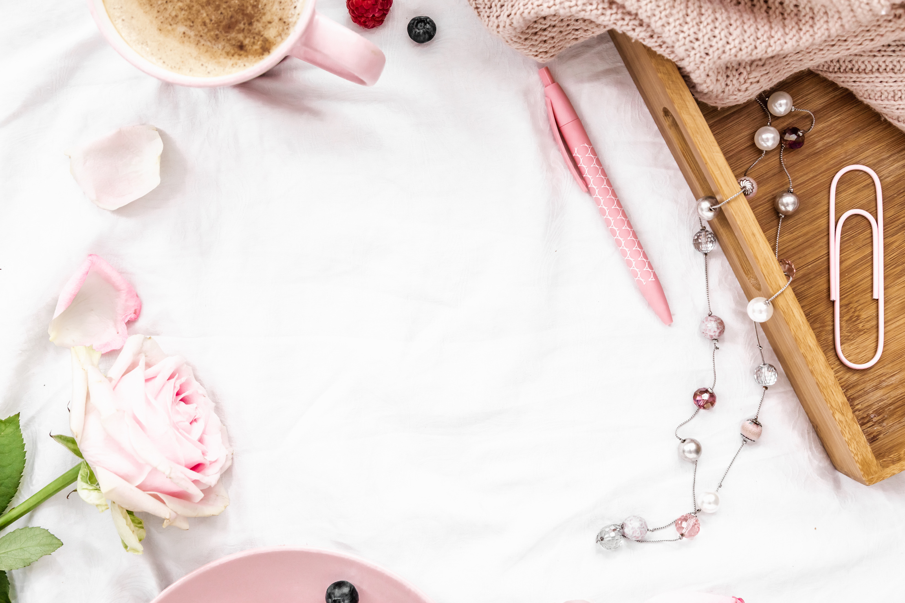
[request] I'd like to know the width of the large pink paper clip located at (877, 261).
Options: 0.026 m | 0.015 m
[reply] 0.026 m
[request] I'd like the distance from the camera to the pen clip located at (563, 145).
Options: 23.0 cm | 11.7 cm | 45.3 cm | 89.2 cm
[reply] 45.3 cm
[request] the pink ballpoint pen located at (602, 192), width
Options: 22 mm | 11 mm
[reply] 11 mm
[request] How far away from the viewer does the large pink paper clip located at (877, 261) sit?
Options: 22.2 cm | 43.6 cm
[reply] 43.6 cm
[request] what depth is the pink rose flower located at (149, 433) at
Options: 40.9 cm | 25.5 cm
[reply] 40.9 cm
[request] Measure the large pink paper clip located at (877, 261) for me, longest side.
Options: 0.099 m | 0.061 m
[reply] 0.099 m
